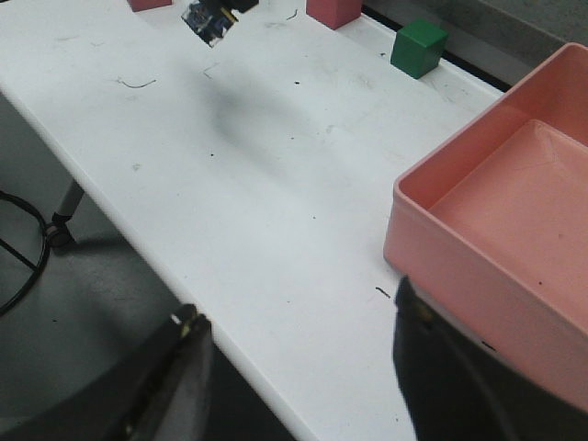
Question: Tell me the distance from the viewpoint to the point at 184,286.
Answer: I'd estimate 16.1 inches.

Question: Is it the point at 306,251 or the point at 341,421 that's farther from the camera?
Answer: The point at 306,251 is the more distant one.

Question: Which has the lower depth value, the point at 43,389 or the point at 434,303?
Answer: Pretty sure it's the point at 434,303.

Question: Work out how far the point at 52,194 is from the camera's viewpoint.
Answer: Close to 53.2 inches.

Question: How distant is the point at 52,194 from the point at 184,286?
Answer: About 44.3 inches.

